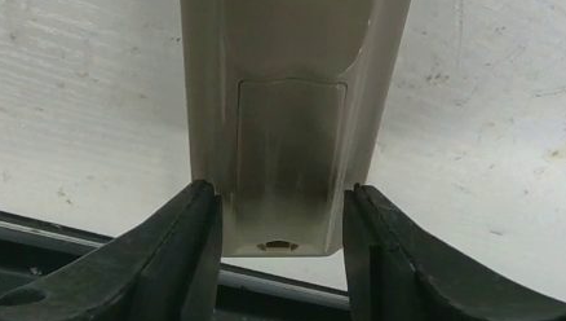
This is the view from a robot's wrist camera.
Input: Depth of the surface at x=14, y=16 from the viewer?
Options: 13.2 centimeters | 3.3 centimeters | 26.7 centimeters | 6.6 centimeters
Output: 13.2 centimeters
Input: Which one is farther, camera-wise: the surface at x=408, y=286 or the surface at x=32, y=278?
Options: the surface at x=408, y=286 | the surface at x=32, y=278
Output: the surface at x=32, y=278
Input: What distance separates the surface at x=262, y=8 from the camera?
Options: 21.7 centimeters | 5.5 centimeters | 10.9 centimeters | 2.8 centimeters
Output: 10.9 centimeters
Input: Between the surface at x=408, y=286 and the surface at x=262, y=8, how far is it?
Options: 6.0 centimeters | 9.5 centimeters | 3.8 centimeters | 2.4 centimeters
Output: 6.0 centimeters
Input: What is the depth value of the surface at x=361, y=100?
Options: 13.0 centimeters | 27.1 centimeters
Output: 13.0 centimeters
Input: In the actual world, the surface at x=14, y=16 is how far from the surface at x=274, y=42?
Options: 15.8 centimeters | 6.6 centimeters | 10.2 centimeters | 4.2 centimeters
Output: 6.6 centimeters
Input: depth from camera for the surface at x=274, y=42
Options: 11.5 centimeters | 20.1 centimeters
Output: 11.5 centimeters
